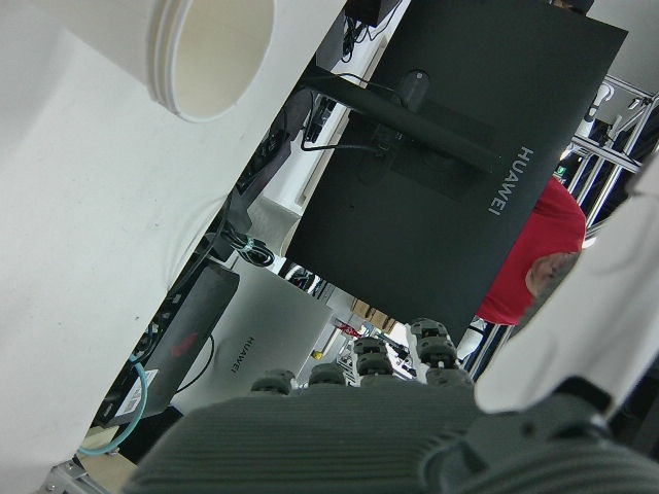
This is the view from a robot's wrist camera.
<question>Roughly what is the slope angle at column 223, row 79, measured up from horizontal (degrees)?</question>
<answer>67 degrees</answer>
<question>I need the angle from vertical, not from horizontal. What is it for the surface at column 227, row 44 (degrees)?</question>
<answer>16 degrees</answer>
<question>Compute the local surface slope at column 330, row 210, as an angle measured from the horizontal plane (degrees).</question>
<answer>85 degrees</answer>
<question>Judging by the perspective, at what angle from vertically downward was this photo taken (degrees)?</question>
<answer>78 degrees</answer>
